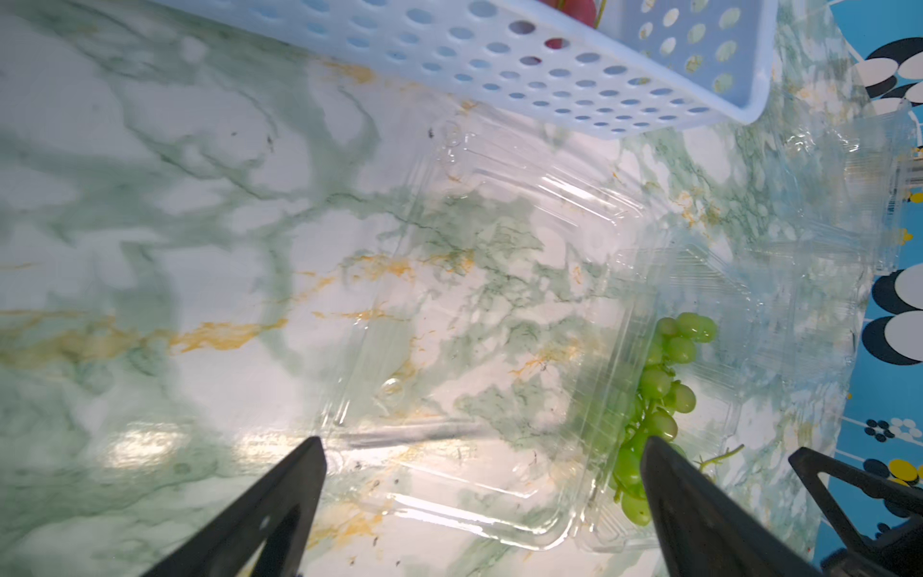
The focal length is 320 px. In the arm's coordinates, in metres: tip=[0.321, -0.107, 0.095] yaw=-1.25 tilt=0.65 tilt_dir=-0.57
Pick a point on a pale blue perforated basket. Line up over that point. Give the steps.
Pale blue perforated basket: at (591, 81)
Spot straight below the gripper: (395, 363)
Error right in the image ~ 0.068 m
Error up in the image ~ 0.122 m
Image right, in the arm's axes = (cos(yaw), sin(yaw)) = (cos(-1.25), sin(-1.25)) = (0.315, -0.949)
Image up, in the arm's axes = (-sin(yaw), cos(yaw)) = (0.949, 0.315)
Move = error right * image right + error up * image up = 0.068 * (0.315, -0.949) + 0.122 * (0.949, 0.315) = (0.137, -0.026) m
Target = tip + move = (0.321, -0.107) + (0.137, -0.026) = (0.458, -0.133) m
Length of the move = sqrt(0.137**2 + (-0.026)**2) = 0.139 m
Already lined up (within 0.02 m)? 0.139 >= 0.02, so no
